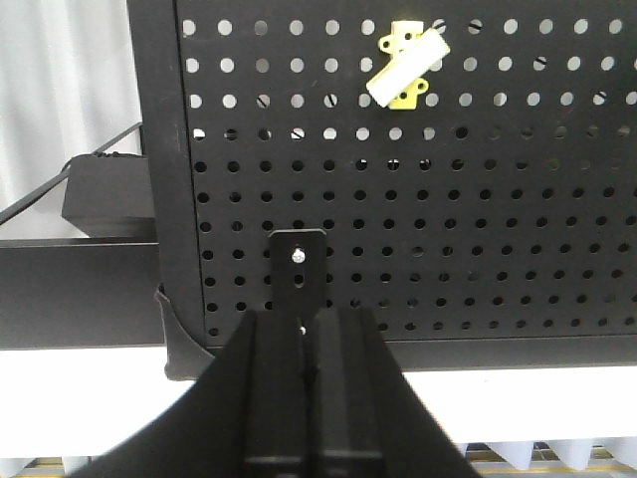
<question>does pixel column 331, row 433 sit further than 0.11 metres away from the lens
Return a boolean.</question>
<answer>false</answer>
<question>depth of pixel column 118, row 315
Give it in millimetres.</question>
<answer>304 millimetres</answer>
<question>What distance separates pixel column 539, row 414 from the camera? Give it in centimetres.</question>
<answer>27.7 centimetres</answer>
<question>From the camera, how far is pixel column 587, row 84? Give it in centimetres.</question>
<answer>23.1 centimetres</answer>
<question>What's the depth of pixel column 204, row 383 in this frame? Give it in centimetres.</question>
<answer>7.8 centimetres</answer>
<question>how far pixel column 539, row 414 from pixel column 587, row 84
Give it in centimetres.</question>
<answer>17.9 centimetres</answer>
